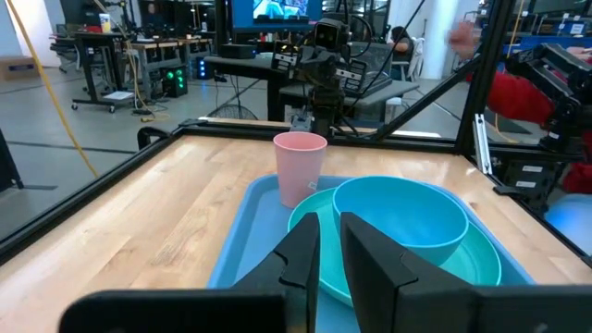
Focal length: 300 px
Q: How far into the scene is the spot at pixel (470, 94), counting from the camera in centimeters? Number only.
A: 70.1
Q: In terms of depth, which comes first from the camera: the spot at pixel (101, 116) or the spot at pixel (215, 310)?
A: spot at pixel (215, 310)
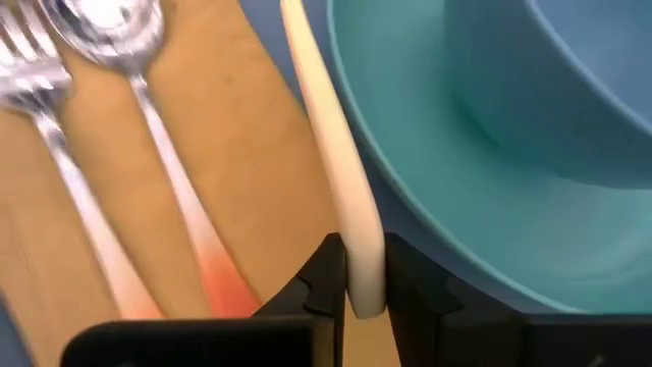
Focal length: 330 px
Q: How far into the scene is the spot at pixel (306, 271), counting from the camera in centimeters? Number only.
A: 7.8
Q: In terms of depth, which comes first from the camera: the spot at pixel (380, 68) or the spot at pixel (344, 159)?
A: spot at pixel (344, 159)
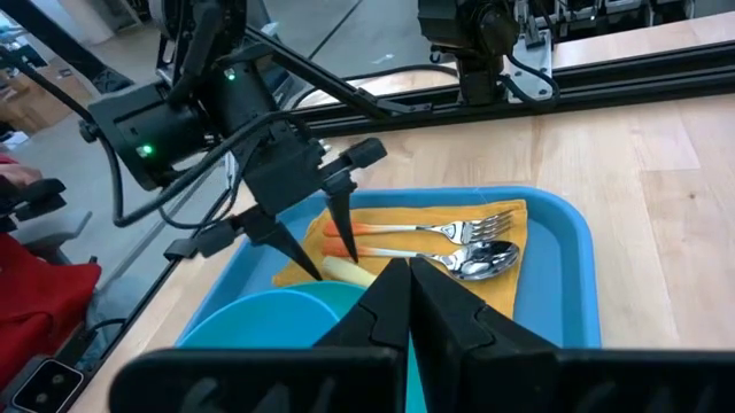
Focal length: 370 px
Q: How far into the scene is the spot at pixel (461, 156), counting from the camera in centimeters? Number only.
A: 44.8
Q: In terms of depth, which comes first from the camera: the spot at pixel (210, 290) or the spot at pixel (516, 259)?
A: spot at pixel (516, 259)
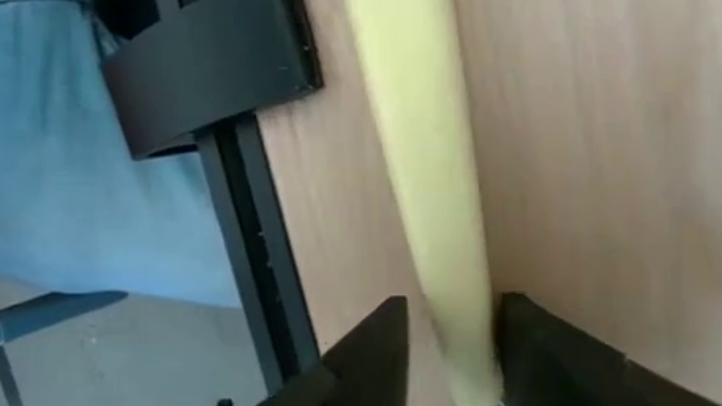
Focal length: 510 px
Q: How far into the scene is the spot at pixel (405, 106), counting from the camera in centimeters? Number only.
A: 8.7
